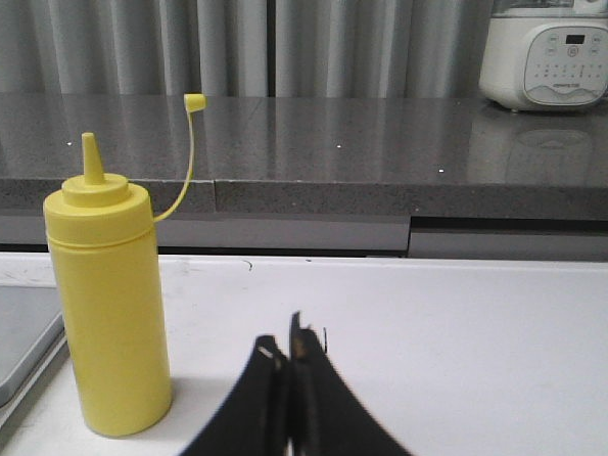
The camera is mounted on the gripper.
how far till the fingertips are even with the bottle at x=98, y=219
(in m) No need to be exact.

0.17 m along the approach axis.

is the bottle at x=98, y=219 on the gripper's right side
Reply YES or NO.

NO

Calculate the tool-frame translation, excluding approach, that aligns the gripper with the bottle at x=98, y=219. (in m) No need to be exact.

Move 0.11 m to the left and 0.02 m down.

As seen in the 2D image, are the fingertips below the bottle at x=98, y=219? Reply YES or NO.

YES.

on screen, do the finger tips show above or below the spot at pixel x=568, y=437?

The finger tips appear above the spot at pixel x=568, y=437 in the picture.

